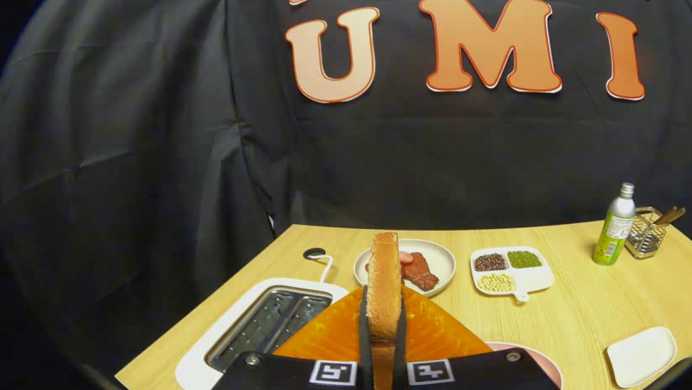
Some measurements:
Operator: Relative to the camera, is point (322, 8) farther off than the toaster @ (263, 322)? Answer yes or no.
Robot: Yes.
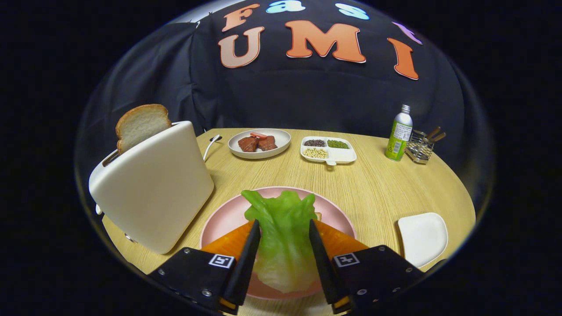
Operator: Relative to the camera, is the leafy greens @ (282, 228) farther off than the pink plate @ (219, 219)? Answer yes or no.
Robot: No.
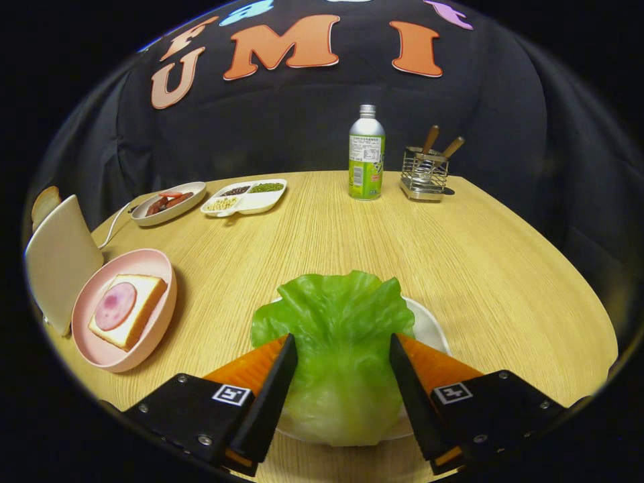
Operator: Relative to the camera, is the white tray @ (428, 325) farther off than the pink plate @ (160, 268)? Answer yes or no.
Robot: No.
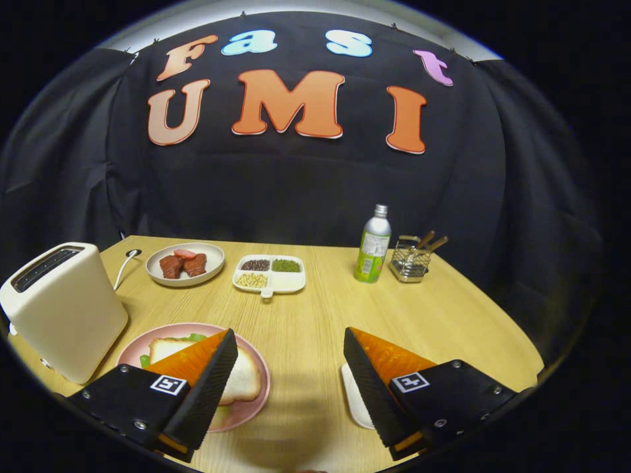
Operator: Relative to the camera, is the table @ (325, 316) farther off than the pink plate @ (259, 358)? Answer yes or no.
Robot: Yes.
